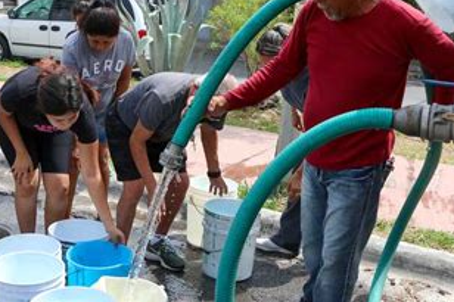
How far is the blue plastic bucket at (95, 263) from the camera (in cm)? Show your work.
Edge pixels: (65, 262), (132, 262)
Actual size ≈ 32.2 cm
Apparent size = 132 − 65 = 67 px
Focal length ≈ 630 px
Distance from the camera = focal length × actual size ÷ apparent size = 630 × 32.2 ÷ 67 = 302.8 cm
